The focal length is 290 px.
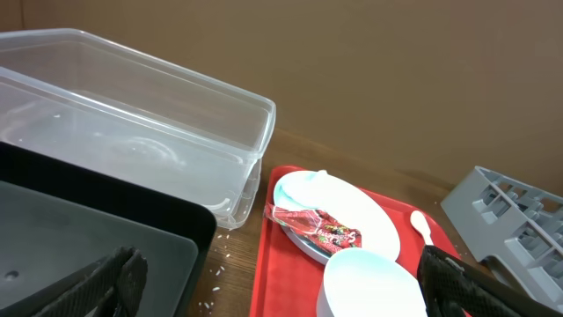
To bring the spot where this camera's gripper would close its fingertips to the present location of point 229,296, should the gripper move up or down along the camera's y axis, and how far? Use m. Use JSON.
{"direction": "down", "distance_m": 0.094}

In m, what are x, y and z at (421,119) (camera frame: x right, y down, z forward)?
(0.292, -0.084, 0.594)

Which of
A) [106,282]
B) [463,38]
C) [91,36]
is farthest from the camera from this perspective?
[463,38]

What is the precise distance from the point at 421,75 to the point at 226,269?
1.645 ft

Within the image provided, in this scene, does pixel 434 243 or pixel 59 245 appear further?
pixel 434 243

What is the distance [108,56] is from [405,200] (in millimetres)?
564

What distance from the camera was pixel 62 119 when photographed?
0.383 m

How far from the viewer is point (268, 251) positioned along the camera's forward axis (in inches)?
12.80

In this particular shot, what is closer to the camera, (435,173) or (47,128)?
(47,128)

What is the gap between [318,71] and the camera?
56.4 centimetres

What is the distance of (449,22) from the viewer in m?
0.503

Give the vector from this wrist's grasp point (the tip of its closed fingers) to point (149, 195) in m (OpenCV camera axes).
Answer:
(-0.130, 0.001, 0.186)

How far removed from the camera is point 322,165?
54.6 centimetres

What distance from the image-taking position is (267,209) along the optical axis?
35.2 centimetres

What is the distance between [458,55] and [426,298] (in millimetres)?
575

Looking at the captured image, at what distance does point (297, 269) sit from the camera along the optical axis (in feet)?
1.043

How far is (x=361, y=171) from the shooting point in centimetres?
58.9

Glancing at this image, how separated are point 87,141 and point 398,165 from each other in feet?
1.936

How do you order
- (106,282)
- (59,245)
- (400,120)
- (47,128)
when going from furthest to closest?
(400,120)
(47,128)
(59,245)
(106,282)

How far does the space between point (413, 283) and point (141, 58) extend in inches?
18.02

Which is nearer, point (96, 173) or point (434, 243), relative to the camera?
point (96, 173)

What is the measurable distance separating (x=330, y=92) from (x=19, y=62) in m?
0.479

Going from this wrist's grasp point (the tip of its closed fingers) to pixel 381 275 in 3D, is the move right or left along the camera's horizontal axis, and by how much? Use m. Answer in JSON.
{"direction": "right", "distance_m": 0.105}

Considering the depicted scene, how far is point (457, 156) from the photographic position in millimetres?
628

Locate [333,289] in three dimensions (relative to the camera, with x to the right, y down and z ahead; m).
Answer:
(0.048, 0.119, 0.262)

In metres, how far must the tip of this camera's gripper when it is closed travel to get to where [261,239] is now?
0.244

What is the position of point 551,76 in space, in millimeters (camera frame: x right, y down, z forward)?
(506, -157, 532)
